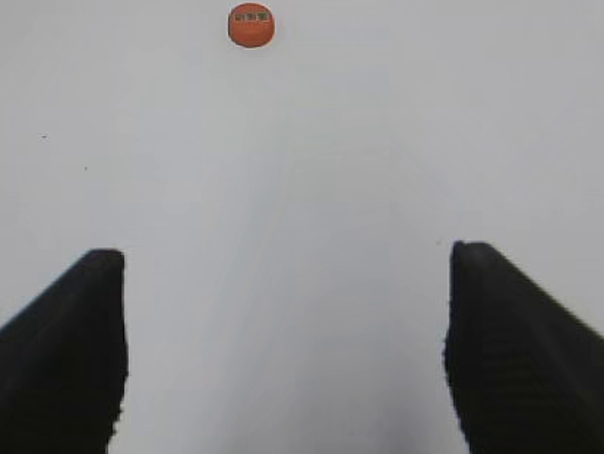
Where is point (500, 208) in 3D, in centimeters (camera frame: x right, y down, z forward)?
(10.9, -1.0, 39.6)

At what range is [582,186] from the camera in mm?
408

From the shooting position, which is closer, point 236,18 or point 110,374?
point 110,374

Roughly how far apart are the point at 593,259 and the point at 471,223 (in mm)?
65

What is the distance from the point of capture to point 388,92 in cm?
43.1

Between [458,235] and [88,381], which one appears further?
[458,235]

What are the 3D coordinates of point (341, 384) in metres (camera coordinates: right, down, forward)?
(0.018, 0.072, 0.341)

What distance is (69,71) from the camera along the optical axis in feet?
1.376

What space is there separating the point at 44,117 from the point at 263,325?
174 mm

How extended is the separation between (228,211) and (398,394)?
0.411 ft

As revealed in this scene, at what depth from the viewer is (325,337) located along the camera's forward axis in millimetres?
352

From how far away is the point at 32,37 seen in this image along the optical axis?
43.0 centimetres

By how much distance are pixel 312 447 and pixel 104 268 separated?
23.8cm

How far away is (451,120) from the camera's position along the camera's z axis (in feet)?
1.392

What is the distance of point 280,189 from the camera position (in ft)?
1.281

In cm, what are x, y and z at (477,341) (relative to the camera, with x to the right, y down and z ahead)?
(2.6, 1.7, 10.8)

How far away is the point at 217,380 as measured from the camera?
0.337m

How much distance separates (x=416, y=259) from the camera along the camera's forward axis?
0.376 meters

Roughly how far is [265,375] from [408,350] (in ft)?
0.228

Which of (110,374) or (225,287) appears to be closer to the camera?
(110,374)

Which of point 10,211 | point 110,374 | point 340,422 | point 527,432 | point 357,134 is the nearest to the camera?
point 527,432

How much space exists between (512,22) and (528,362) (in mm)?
427

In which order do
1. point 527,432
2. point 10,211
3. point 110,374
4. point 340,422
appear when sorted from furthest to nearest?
point 10,211 > point 340,422 > point 110,374 > point 527,432
